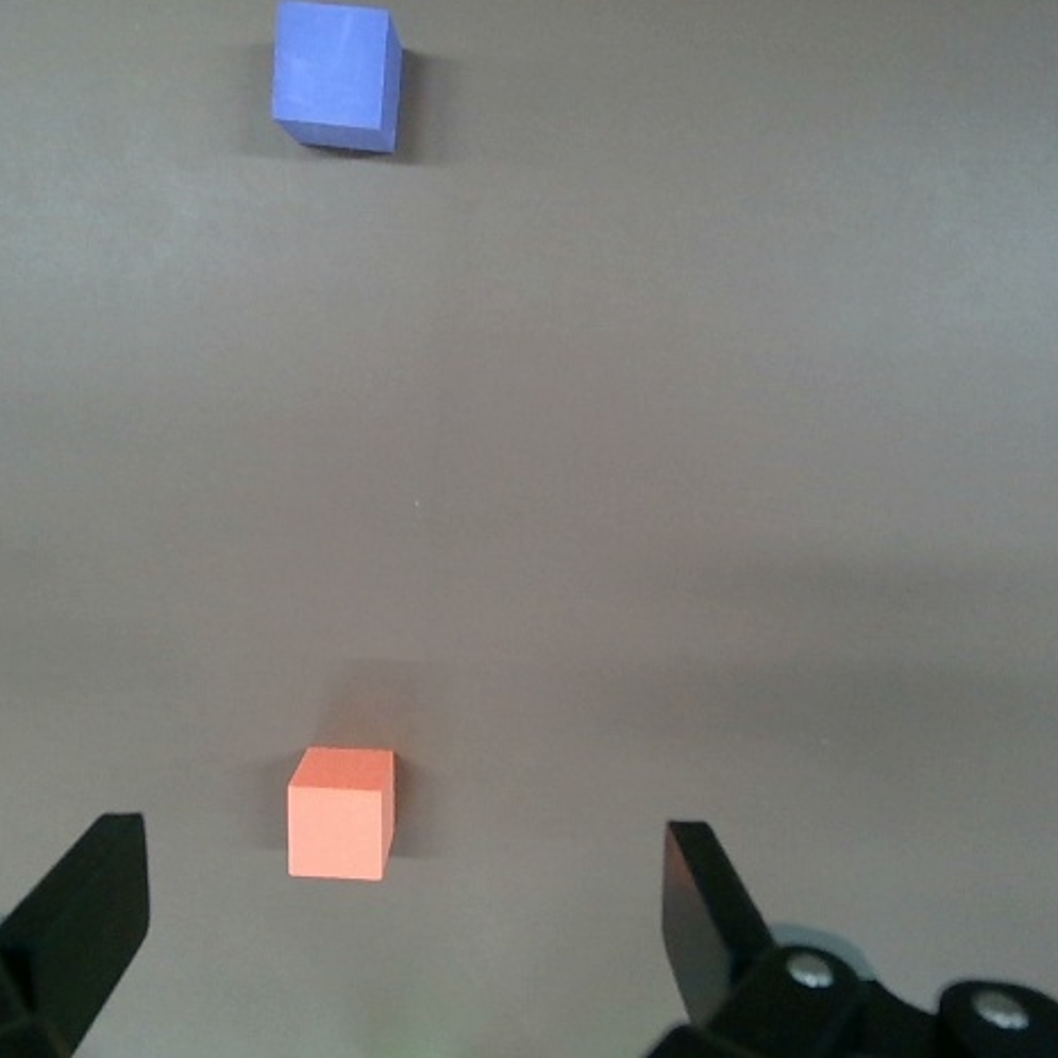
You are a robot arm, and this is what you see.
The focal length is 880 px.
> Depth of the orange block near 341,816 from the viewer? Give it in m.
0.552
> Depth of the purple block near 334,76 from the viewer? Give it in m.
0.465
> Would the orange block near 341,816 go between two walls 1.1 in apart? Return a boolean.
False
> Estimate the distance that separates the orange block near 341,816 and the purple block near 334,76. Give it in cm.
43.2
